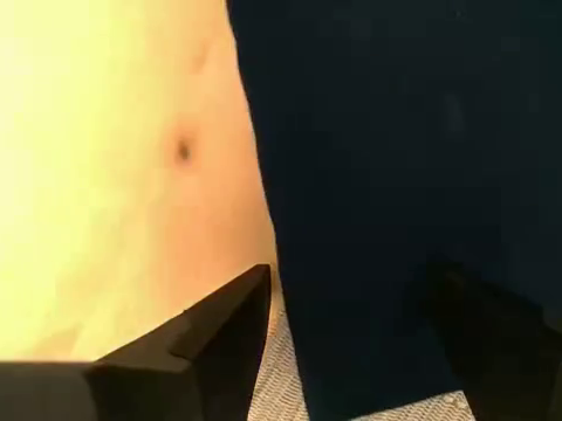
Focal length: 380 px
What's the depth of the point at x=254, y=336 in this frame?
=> approx. 87 mm
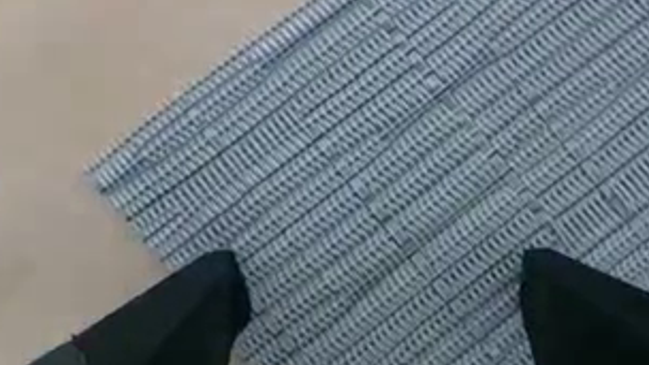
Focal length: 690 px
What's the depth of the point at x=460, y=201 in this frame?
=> approx. 104 mm
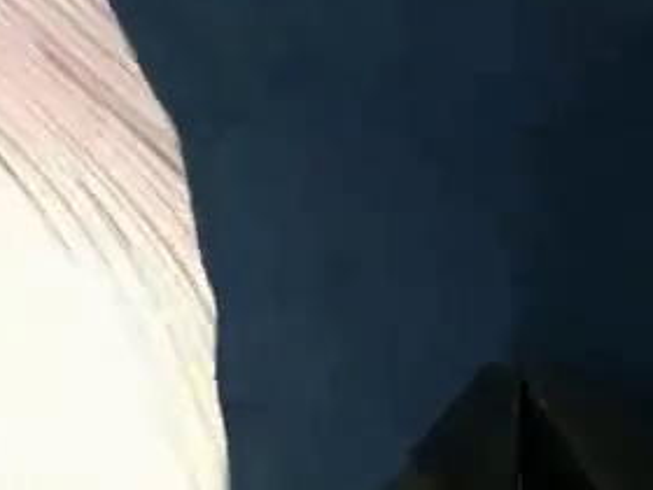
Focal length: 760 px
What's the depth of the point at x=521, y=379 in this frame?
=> approx. 95 mm
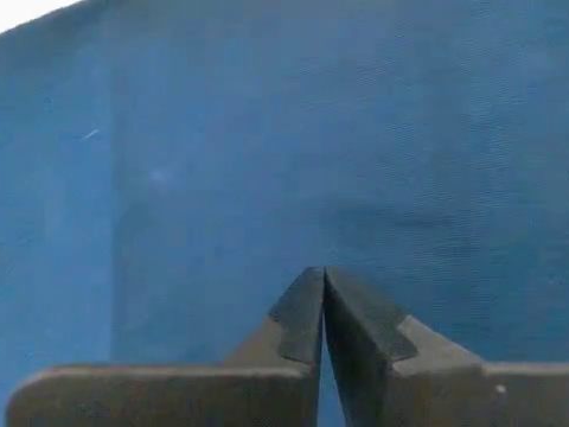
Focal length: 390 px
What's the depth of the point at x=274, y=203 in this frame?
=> approx. 127 mm
